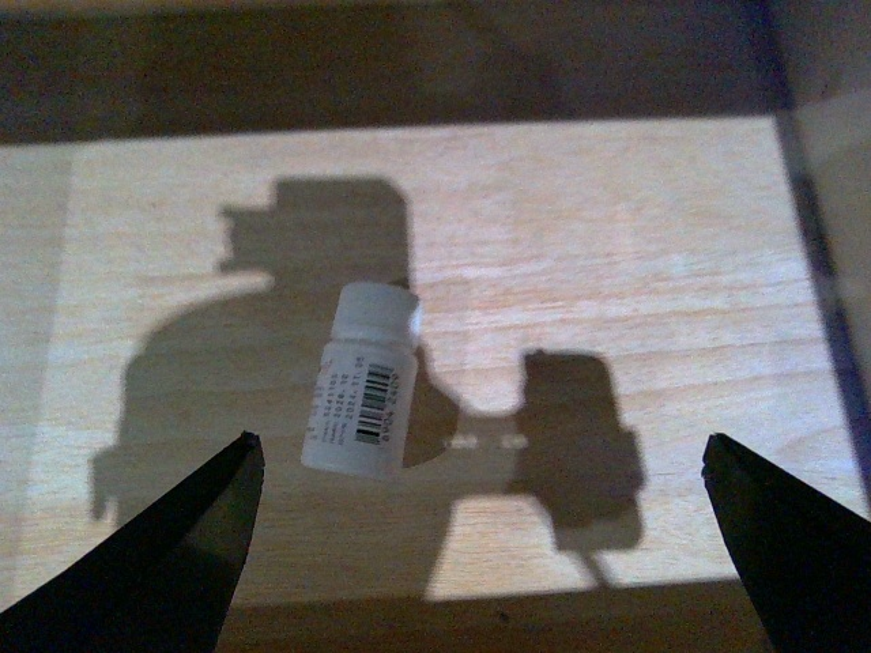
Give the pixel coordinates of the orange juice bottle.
The camera can't see the orange juice bottle from here.

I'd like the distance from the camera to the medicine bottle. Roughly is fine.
The camera sees the medicine bottle at a depth of 15 cm.

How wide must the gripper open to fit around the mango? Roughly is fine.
I can't see the mango here.

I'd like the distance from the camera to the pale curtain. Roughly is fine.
I don't see any pale curtain in this image.

